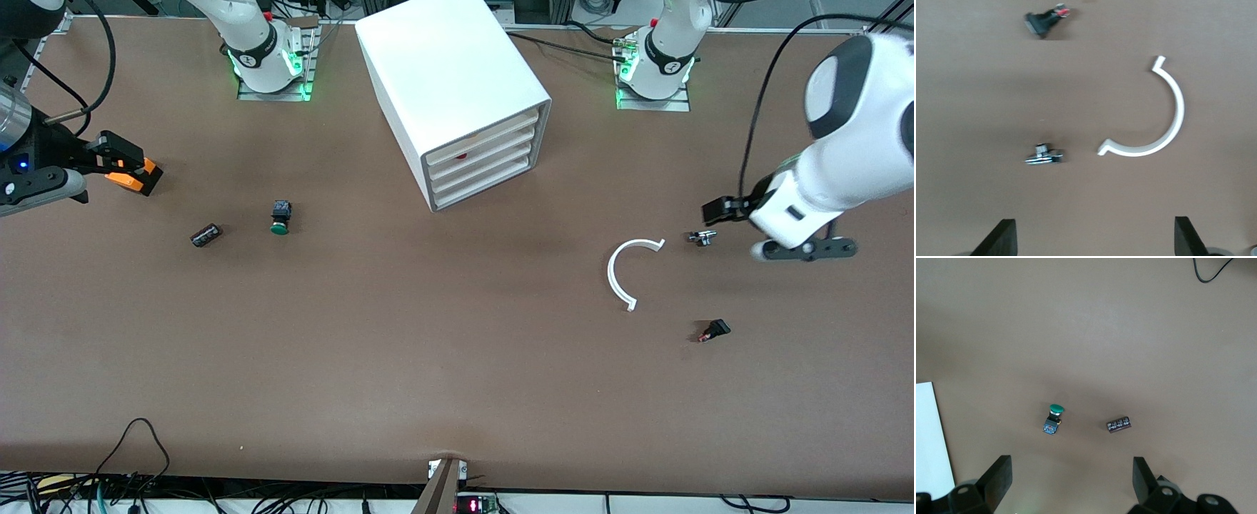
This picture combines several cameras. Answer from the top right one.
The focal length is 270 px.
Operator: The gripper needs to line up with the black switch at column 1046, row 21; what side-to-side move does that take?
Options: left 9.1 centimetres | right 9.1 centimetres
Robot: left 9.1 centimetres
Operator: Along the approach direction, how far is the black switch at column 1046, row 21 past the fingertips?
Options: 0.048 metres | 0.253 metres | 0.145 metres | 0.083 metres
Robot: 0.253 metres
